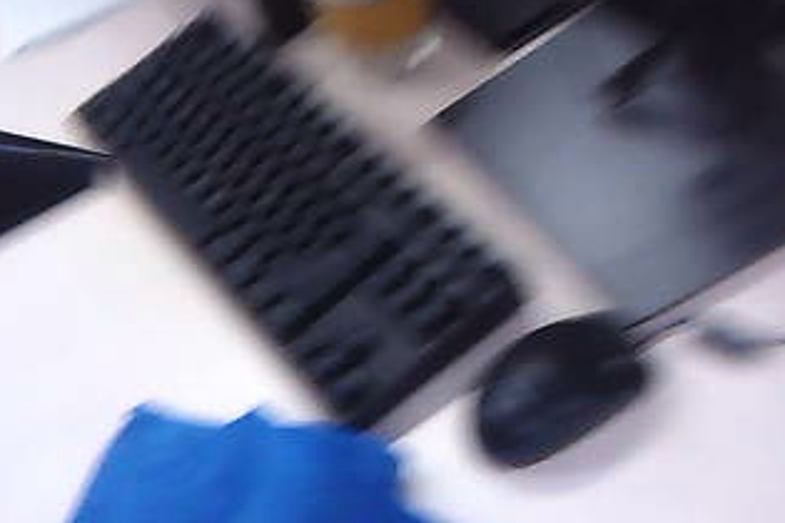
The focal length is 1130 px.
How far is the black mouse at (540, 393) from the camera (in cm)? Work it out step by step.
Real size ≈ 9.7 cm
Edges: (479, 432), (629, 338)
Size in the image = sqrt((629 - 479)^2 + (432 - 338)^2) = 177 px
Depth = focal length * real size / size in the image = 1130 * 9.7 / 177 = 61.9 cm
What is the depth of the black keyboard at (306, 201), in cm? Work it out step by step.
Real size ≈ 12.5 cm
Edges: (219, 275), (369, 148)
Size in the image = sqrt((369 - 219)^2 + (275 - 148)^2) = 197 px
Depth = focal length * real size / size in the image = 1130 * 12.5 / 197 = 71.7 cm
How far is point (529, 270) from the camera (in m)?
0.69
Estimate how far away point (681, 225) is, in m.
0.68
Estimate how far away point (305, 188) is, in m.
0.73
